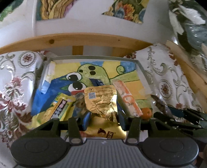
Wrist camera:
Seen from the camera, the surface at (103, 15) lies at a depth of 0.334 m.
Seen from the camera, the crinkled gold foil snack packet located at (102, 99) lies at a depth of 0.146 m.
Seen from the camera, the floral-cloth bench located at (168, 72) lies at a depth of 0.309 m.
